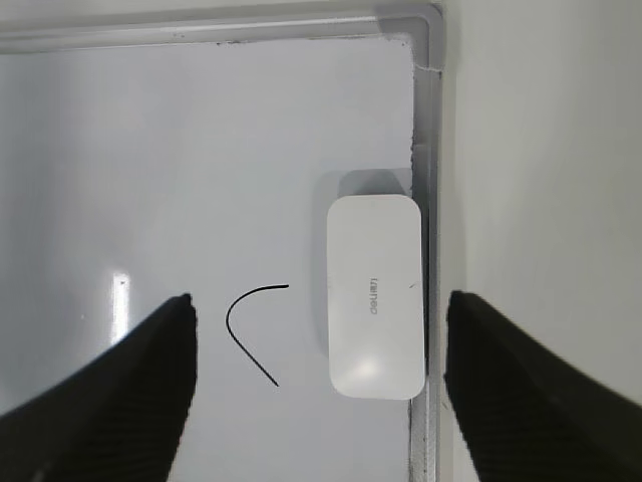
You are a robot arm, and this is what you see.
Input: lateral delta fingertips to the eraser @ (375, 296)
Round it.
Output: 4 cm to the right
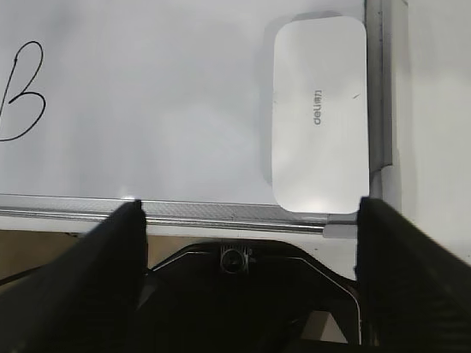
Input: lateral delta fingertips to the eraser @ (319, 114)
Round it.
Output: 5 cm to the right
